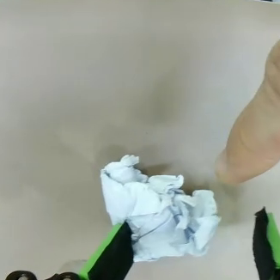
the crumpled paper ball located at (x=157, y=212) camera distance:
140 millimetres
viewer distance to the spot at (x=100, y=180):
153 millimetres
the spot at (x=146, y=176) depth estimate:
149 millimetres
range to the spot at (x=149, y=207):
140 millimetres
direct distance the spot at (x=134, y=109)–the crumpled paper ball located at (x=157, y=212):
49 millimetres
